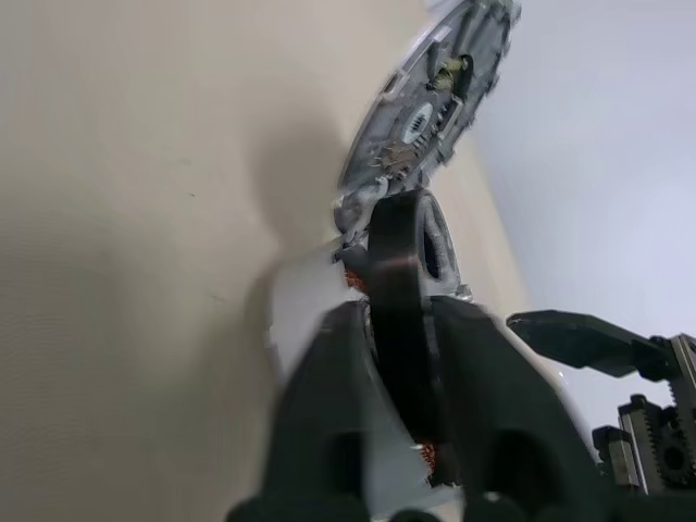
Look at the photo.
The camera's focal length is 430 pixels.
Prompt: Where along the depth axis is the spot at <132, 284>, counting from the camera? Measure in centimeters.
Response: Approx. 10.6 cm

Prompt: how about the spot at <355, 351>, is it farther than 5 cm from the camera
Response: Yes

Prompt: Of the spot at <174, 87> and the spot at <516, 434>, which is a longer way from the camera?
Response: The spot at <174, 87>

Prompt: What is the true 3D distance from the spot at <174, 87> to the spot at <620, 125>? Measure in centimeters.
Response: Approx. 77.2 cm

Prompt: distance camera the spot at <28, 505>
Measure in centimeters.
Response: Approx. 7.7 cm

